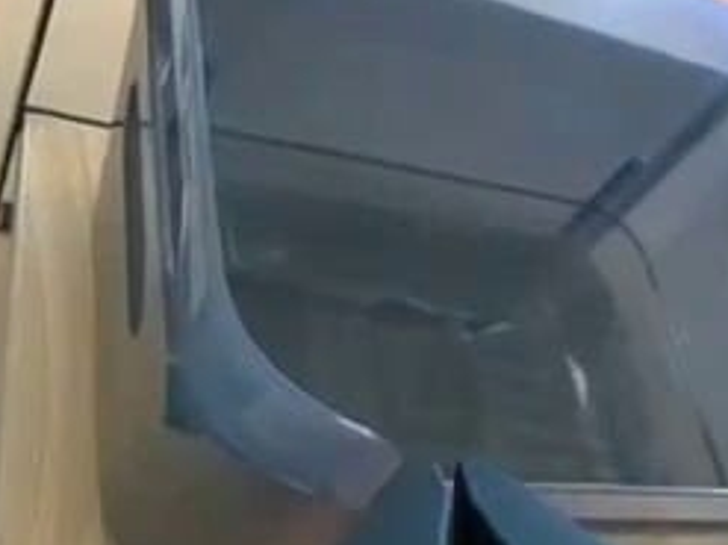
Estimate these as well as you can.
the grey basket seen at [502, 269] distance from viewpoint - 32.0 centimetres
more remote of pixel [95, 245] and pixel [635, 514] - Pixel [95, 245]
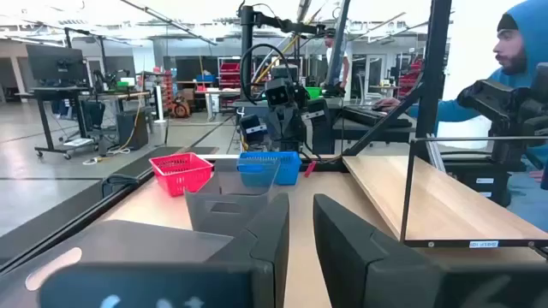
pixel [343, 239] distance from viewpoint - 7.1 centimetres
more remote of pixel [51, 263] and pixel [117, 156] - Pixel [117, 156]
